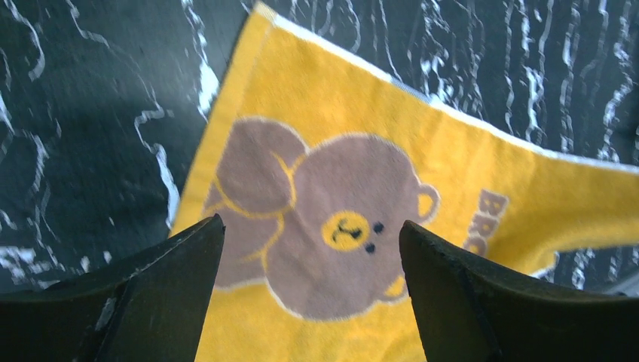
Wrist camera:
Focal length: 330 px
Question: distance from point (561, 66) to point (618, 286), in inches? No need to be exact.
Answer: approximately 16 in

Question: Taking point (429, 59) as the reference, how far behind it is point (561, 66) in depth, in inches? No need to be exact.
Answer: approximately 3 in

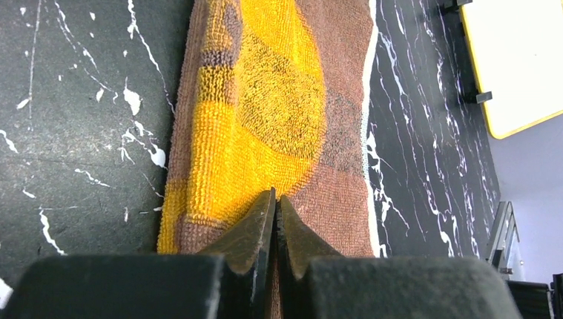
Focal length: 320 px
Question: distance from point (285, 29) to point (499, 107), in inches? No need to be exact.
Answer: approximately 19 in

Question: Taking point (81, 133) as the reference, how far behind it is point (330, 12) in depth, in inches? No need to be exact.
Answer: approximately 4 in

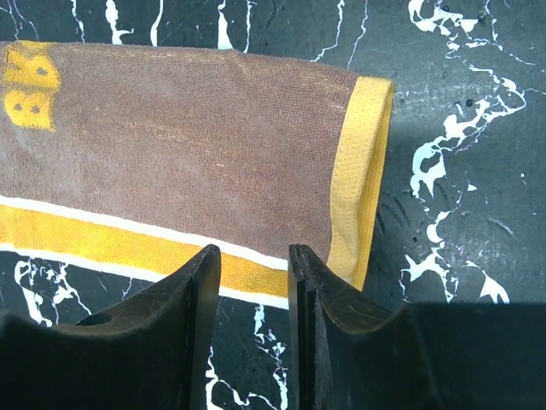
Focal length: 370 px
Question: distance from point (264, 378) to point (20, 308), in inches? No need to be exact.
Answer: approximately 8 in

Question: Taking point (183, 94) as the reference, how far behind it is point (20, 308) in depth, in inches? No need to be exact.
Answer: approximately 3 in

